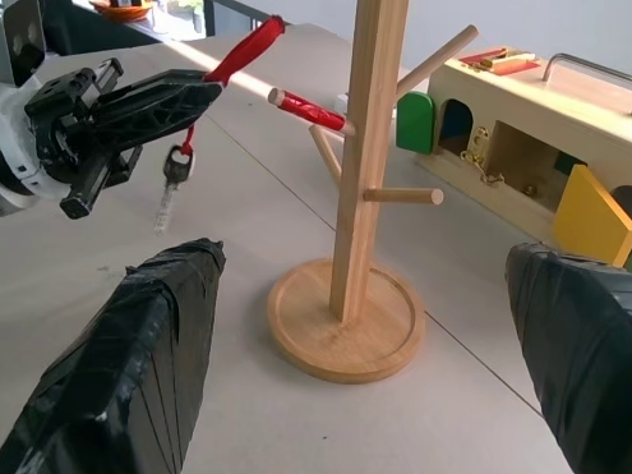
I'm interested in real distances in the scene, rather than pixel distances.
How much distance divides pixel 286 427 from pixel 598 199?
293 millimetres

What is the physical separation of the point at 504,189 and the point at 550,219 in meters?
0.05

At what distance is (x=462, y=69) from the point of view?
1.642 feet

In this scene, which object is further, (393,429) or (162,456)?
(393,429)

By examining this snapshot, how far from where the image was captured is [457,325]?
402mm

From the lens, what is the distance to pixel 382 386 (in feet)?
1.16

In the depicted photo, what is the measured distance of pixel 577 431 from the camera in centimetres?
7.7

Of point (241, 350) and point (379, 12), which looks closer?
point (379, 12)

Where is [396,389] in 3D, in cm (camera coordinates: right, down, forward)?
(5.5, 10.4, 35.3)

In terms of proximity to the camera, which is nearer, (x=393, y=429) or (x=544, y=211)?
(x=393, y=429)

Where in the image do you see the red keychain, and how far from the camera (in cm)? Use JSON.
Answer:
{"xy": [243, 53], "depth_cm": 26.9}

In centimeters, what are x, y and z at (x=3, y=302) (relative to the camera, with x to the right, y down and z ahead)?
(-24.7, 5.1, 39.8)

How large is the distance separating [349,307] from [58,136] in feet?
0.74

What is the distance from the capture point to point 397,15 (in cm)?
25.1

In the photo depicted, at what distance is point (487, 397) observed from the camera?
1.151 feet

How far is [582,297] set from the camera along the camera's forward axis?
76 millimetres

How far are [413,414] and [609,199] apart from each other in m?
0.23

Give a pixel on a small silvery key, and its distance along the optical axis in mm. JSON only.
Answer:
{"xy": [171, 184], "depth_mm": 343}

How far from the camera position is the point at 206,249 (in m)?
0.10
